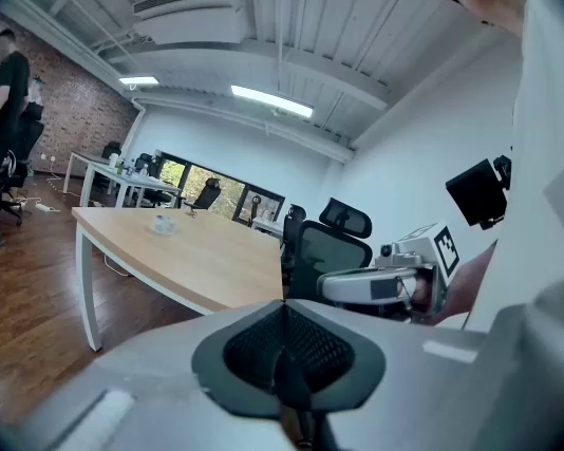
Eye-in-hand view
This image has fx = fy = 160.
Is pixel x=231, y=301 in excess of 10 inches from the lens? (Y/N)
Y
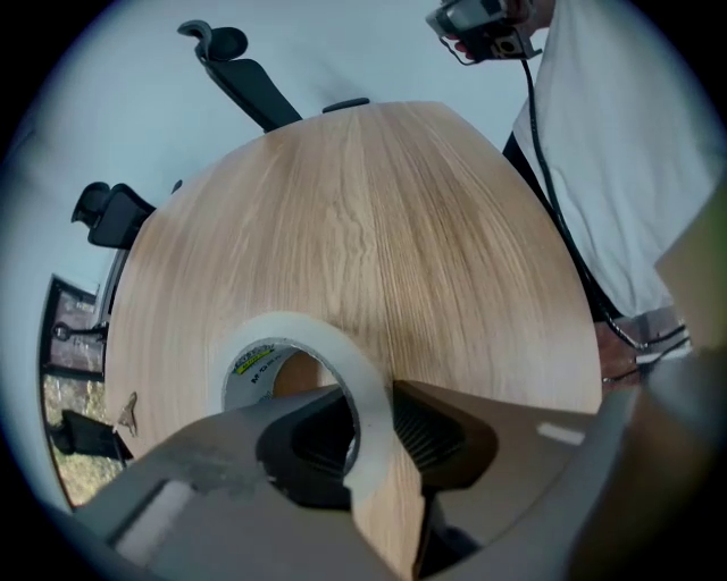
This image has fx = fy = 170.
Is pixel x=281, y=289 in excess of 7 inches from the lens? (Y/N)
N
